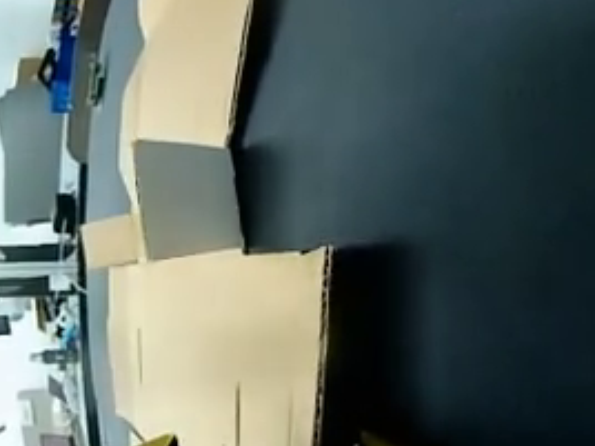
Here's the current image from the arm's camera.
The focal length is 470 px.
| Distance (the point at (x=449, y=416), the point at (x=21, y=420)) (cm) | 361 |
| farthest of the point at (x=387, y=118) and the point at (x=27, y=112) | point at (x=27, y=112) |
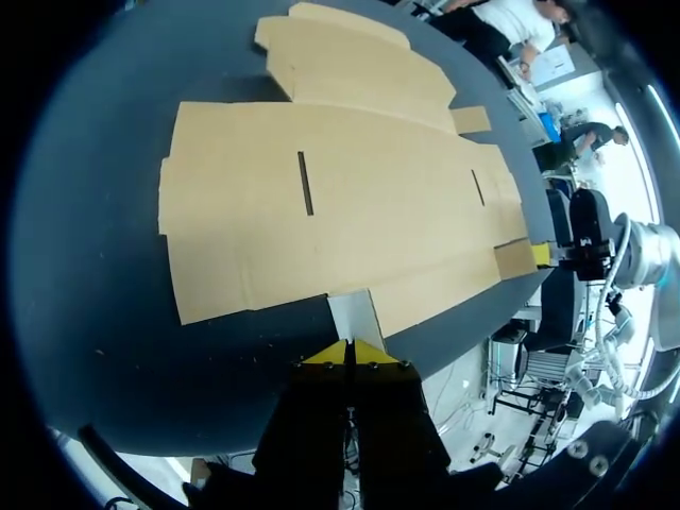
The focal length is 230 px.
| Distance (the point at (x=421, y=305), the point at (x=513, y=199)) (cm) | 23 |
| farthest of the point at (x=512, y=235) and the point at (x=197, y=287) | point at (x=512, y=235) |
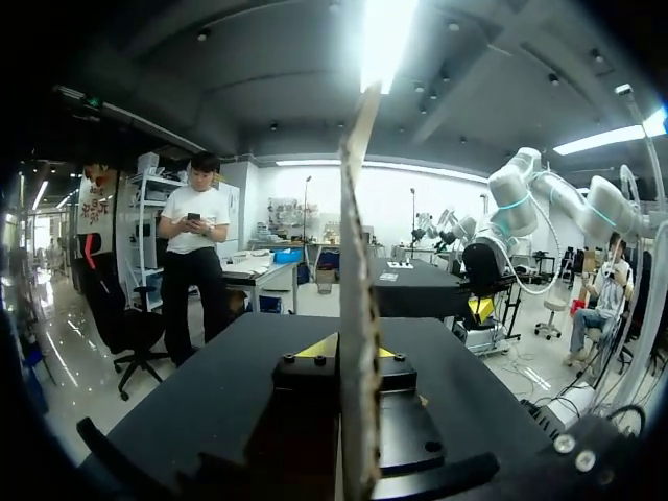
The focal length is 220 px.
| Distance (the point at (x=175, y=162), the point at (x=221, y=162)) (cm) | 110 |
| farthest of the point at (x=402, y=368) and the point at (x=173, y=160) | point at (x=173, y=160) |
